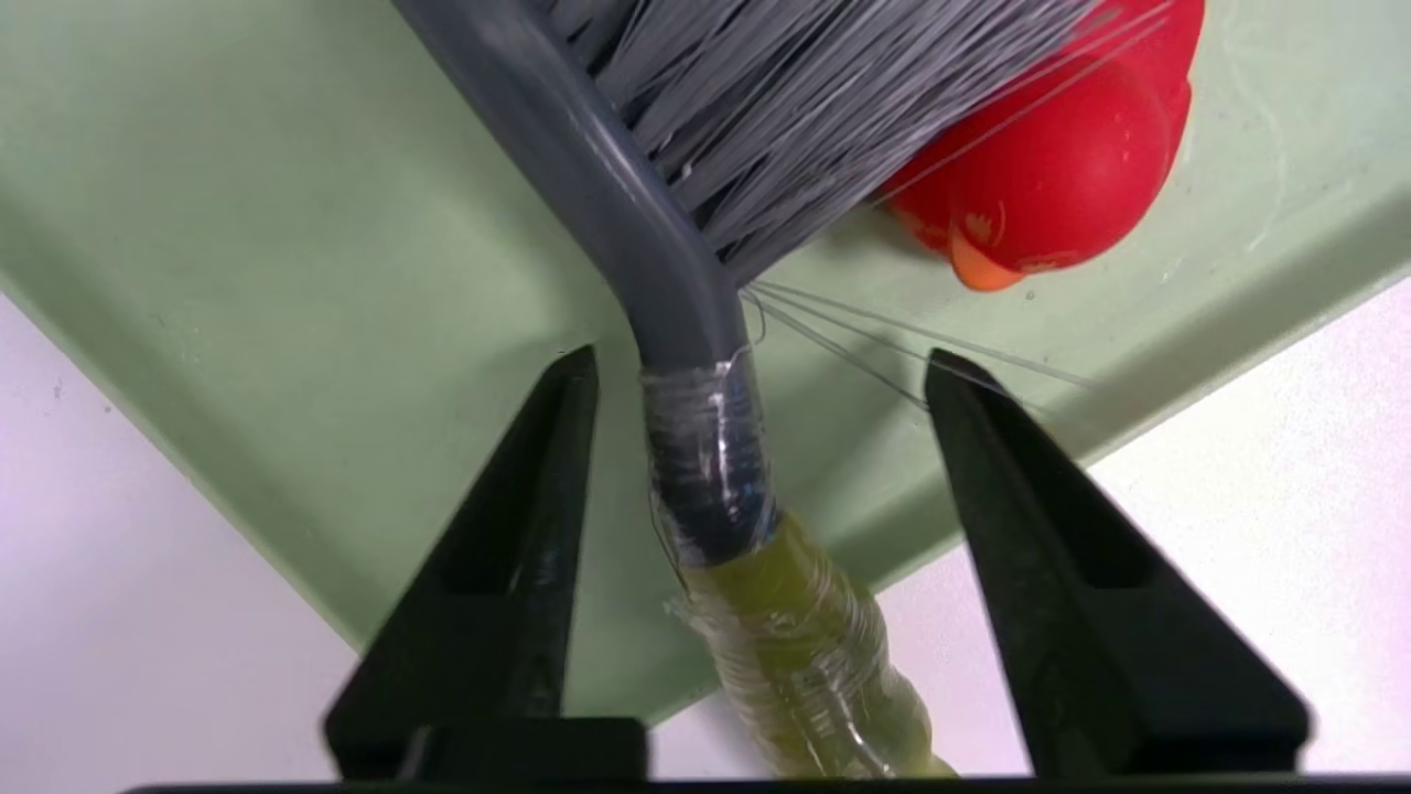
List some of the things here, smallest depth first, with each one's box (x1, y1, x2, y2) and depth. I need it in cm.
- red rubber duck: [885, 0, 1205, 291], 9.3 cm
- gray brush: [526, 0, 1094, 286], 9.5 cm
- light green tray: [0, 0, 1411, 718], 12.7 cm

